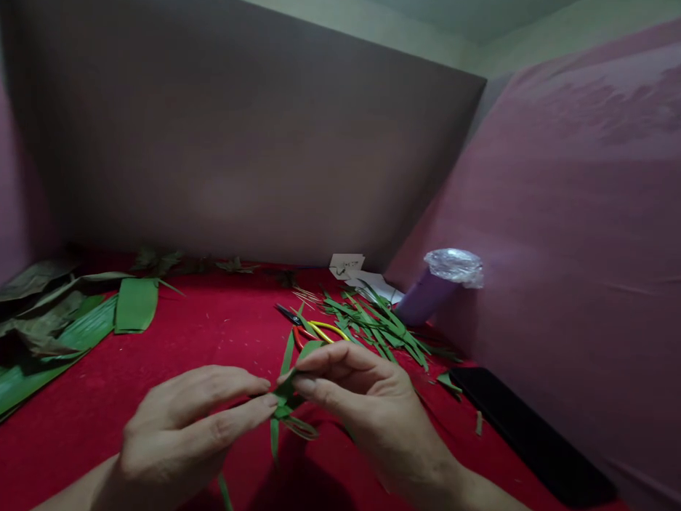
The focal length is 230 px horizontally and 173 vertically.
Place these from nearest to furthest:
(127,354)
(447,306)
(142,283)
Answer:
(127,354) < (142,283) < (447,306)

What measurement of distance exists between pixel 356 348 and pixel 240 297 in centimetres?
33.5

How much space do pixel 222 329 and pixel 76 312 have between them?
237 millimetres

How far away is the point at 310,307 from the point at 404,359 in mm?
199

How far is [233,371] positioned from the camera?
15.9cm

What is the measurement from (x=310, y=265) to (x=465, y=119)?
558 mm

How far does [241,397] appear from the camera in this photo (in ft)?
0.479

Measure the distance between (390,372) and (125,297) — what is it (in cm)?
42.9

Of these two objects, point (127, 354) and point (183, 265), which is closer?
point (127, 354)

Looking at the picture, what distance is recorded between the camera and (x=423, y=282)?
49.6 cm

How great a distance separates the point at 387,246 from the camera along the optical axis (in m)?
0.695

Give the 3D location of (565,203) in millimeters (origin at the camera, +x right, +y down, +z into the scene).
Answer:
(308, -98, 408)

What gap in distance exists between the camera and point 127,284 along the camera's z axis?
1.123 ft

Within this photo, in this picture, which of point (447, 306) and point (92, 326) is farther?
point (447, 306)

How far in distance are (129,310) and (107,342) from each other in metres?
0.067

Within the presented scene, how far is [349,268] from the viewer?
0.718 m

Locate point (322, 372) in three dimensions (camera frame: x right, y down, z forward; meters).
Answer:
(-0.016, 0.126, 0.187)

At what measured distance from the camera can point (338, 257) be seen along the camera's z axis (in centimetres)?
70.9

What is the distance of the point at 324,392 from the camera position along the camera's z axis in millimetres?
165

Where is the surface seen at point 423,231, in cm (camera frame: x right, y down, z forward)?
(19.5, -8.0, 62.6)

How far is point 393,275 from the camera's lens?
70.0 centimetres

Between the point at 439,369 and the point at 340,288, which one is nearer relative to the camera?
the point at 439,369

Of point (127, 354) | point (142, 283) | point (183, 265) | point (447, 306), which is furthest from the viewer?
point (447, 306)
